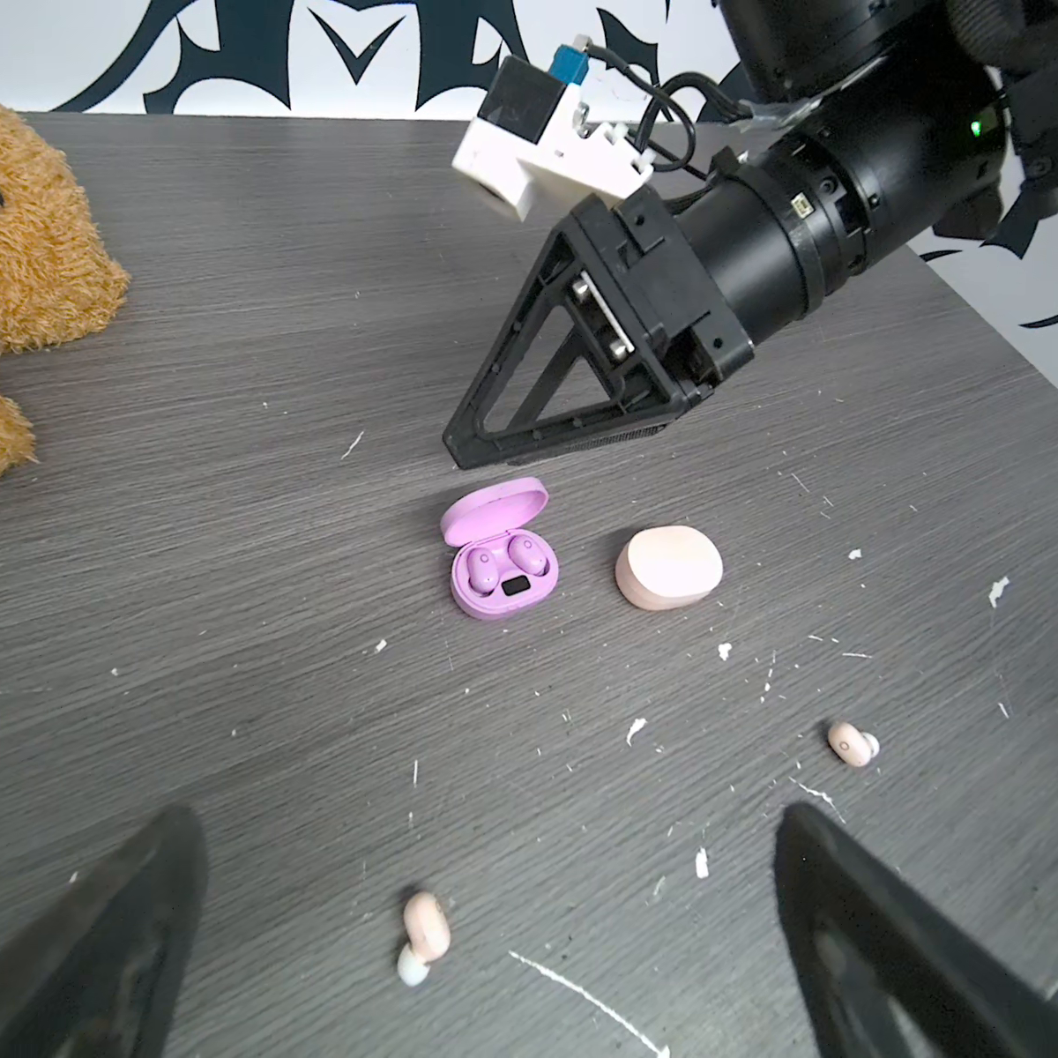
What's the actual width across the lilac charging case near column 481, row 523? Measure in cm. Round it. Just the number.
5

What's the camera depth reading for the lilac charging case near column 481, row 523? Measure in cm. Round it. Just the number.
30

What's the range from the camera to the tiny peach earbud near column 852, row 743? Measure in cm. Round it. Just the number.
31

